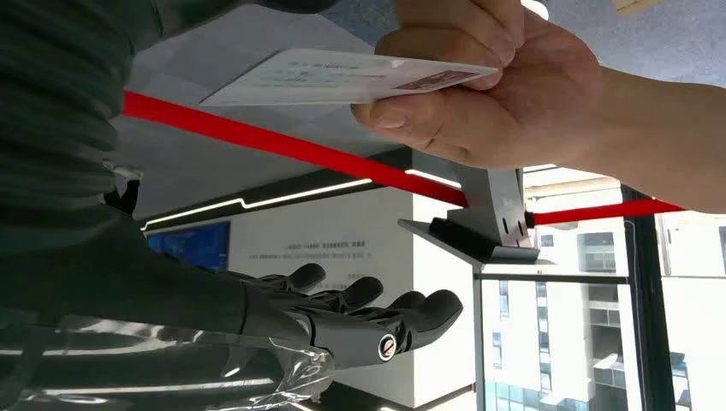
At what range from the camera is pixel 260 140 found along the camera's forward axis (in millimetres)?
701

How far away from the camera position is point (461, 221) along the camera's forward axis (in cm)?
108.1
